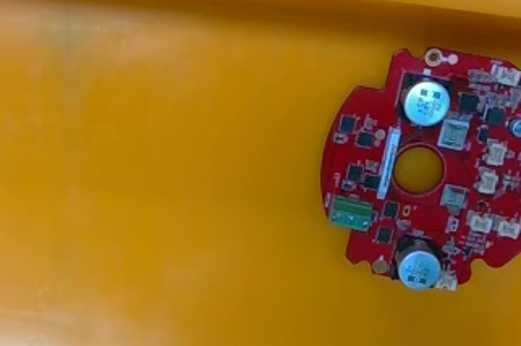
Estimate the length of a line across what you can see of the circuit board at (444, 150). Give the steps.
True size: about 8.9 cm
Edges: (422, 288), (461, 52)
Size in the image = sqrt((461 - 422)^2 + (288 - 52)^2) = 239 px
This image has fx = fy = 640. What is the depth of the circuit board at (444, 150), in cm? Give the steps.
Depth = focal length * true size / size in the image = 640 * 8.9 / 239 = 23.8 cm
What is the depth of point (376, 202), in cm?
25.2
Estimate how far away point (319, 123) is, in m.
0.245
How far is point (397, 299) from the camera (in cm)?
27.5
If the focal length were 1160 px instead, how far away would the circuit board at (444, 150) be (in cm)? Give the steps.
Depth = focal length * true size / size in the image = 1160 * 8.9 / 239 = 43.2 cm
